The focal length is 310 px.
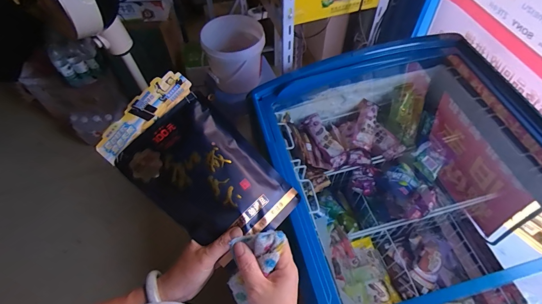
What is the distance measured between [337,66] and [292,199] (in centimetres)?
59.7

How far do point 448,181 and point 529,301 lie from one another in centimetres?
84.4

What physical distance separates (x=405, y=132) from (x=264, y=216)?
0.663 m

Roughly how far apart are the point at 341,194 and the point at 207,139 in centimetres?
60.5

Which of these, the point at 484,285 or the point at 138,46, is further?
the point at 138,46

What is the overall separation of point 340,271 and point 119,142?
47.8cm

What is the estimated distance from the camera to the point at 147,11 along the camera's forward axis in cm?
138.8

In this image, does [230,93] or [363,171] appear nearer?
[363,171]

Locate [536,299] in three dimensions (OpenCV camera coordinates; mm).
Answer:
(573, 320, 670)

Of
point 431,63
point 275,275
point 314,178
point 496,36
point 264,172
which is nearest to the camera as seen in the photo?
point 275,275

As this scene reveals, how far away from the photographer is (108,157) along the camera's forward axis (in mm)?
443

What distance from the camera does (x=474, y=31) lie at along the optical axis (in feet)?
3.908

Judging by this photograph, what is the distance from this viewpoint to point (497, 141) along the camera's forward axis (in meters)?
0.809

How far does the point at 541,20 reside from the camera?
3.077ft

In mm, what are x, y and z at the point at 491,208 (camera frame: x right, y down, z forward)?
(839, 215, 1184)

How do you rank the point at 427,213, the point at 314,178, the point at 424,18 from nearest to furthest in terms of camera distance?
the point at 427,213 → the point at 314,178 → the point at 424,18

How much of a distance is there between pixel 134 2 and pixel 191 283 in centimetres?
131.7

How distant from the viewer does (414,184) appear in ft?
2.678

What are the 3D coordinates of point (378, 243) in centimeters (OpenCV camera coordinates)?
(29.7, 25.1, 85.5)

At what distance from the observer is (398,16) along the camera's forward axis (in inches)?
77.46

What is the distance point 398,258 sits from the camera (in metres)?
0.845

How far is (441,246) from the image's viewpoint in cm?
83.6

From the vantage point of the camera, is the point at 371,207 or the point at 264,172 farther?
the point at 371,207
